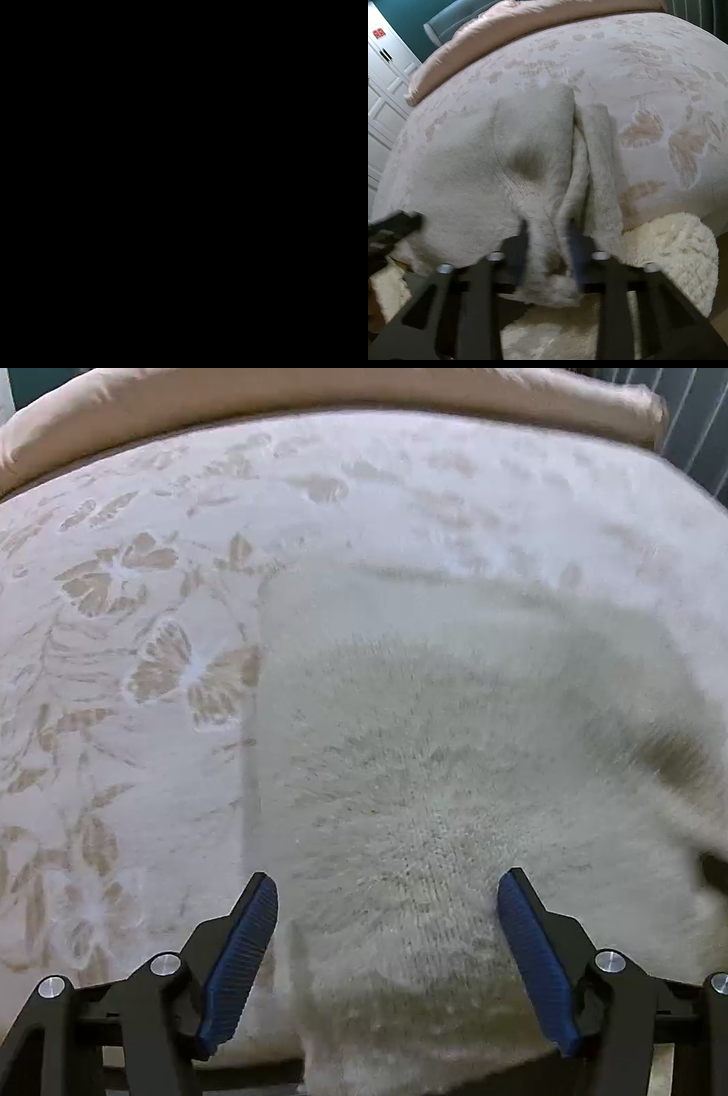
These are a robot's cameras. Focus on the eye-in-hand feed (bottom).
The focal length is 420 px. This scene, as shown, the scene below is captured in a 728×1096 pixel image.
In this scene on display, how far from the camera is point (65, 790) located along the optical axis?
205mm

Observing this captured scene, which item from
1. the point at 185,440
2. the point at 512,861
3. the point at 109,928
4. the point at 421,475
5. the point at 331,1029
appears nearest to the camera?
the point at 331,1029

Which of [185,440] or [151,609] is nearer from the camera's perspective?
[151,609]

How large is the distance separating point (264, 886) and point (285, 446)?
1.973 ft

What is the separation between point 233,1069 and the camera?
0.151m

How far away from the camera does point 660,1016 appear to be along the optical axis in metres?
0.052

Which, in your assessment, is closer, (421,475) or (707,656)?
(707,656)

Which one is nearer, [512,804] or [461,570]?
[512,804]

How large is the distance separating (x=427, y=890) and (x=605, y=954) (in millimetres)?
73

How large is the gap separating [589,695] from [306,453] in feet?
1.661

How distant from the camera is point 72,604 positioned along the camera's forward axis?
30.1 cm

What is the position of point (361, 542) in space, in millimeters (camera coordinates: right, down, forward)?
(-4, -165, 340)

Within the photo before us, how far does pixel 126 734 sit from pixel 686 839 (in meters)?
0.309

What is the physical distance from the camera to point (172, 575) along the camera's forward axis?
315mm

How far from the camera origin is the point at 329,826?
150 millimetres

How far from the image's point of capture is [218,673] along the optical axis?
25.6 centimetres

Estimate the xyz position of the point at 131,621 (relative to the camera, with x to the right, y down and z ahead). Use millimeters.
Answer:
(-182, -90, 285)

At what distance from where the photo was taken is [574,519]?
0.413m

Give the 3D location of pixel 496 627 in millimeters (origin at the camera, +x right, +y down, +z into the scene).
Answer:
(60, -49, 181)

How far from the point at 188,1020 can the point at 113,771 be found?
19.6cm

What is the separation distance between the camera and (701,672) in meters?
0.281

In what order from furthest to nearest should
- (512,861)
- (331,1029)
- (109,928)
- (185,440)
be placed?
(185,440)
(109,928)
(512,861)
(331,1029)

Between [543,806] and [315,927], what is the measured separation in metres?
0.097
